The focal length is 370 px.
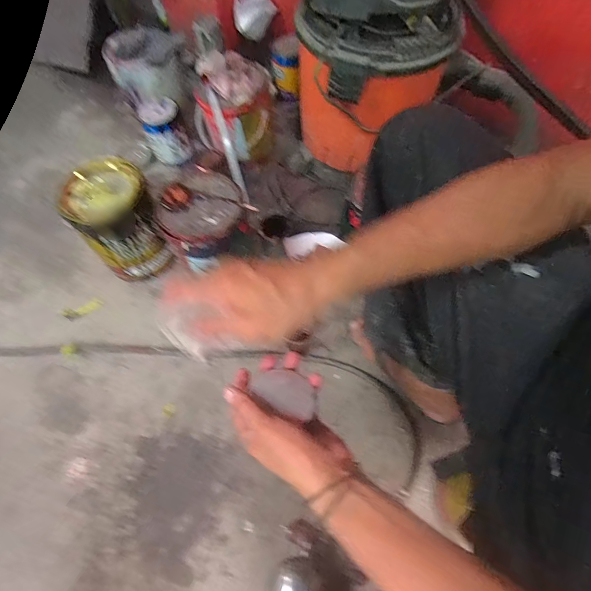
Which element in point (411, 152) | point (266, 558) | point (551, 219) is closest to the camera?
point (551, 219)

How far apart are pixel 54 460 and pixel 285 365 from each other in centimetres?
53.9

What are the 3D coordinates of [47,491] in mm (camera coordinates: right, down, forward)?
(-434, 343, 649)

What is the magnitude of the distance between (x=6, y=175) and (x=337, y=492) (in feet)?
4.00

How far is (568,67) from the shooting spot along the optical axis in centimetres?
88.0

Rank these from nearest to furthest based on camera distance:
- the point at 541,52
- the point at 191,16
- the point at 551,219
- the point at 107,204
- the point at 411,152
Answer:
the point at 551,219, the point at 411,152, the point at 107,204, the point at 541,52, the point at 191,16

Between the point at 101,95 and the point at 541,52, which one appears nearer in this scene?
the point at 541,52

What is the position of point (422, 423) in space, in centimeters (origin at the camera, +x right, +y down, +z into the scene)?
(23.7, 23.9, 69.3)

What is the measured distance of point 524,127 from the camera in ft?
2.61

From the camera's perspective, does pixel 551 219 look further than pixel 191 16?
No

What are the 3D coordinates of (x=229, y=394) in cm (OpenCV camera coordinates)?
(-6.9, 10.4, 38.9)

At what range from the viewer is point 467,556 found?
292 mm

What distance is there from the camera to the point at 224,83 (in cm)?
80.3

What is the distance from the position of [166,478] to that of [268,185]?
67.9 centimetres

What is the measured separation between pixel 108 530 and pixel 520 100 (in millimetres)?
1103

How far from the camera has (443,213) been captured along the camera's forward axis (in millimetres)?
322

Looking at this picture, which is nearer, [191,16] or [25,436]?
[25,436]

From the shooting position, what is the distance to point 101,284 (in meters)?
0.85

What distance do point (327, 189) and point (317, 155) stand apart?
0.09 metres

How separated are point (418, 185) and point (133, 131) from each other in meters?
0.99

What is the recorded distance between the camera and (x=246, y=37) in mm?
1201

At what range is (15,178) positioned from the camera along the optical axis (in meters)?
1.03

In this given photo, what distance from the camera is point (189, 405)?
71.7cm
